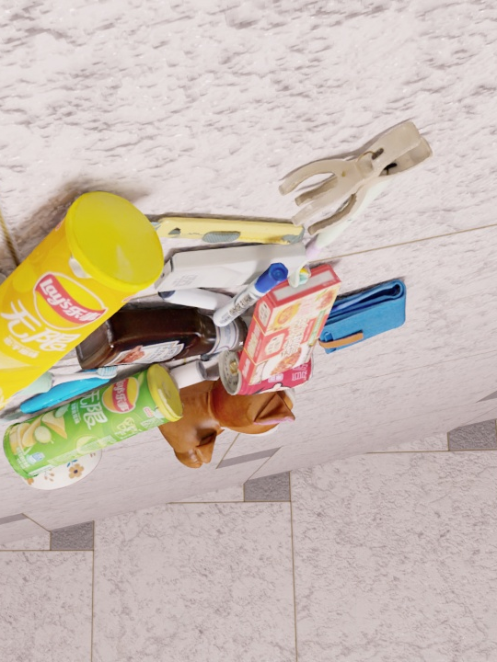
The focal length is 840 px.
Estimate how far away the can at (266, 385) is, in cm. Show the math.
Opposite edges: (219, 372), (311, 372)
Actual span across the view ≈ 10.7 cm
Apparent span = 311 - 219 = 92 px
Distance = focal length · actual span / apparent span = 840 · 10.7 / 92 = 97.7 cm
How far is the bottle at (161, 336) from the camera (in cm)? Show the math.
Opposite edges: (75, 348), (246, 334)
Actual span across the view ≈ 16.7 cm
Apparent span = √((246 - 75)² + (348 - 334)²) = 172 px
Distance = focal length · actual span / apparent span = 840 · 16.7 / 172 = 81.6 cm
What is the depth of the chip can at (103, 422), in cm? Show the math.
Opposite edges: (7, 459), (178, 388)
Actual span across the view ≈ 22.2 cm
Apparent span = √((178 - 7)² + (459 - 388)²) = 185 px
Distance = focal length · actual span / apparent span = 840 · 22.2 / 185 = 100.8 cm
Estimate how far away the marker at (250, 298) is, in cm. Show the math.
Opposite edges: (213, 321), (286, 266)
Actual span across the view ≈ 7.7 cm
Apparent span = √((286 - 213)² + (321 - 266)²) = 91 px
Distance = focal length · actual span / apparent span = 840 · 7.7 / 91 = 71.1 cm
